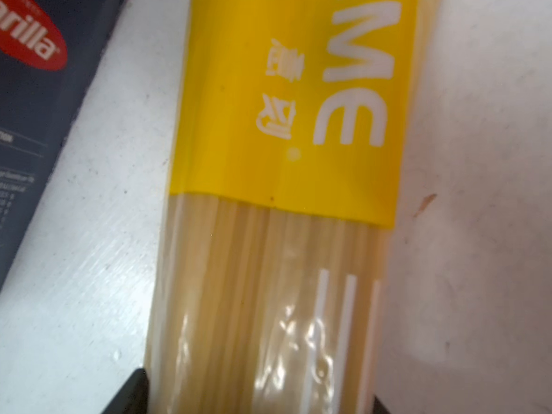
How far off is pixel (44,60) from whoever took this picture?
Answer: 8.9 cm
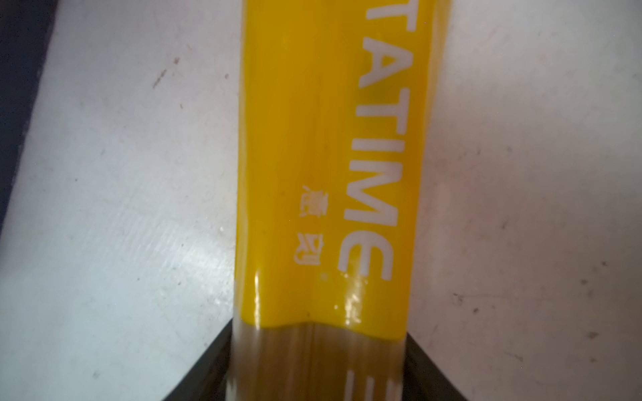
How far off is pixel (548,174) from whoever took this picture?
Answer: 9.5 cm
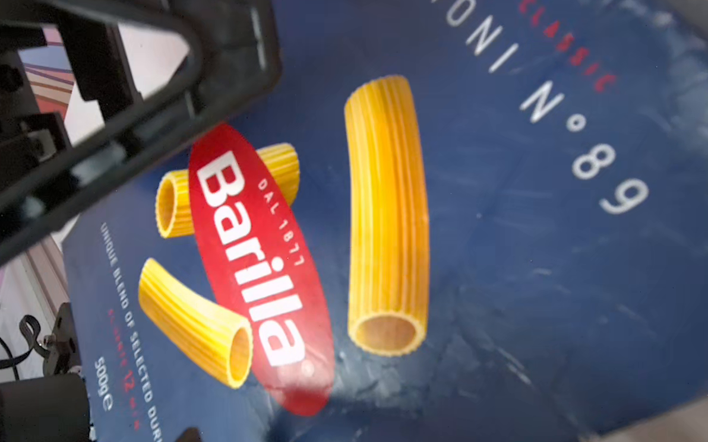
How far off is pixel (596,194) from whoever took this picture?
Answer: 7.1 cm
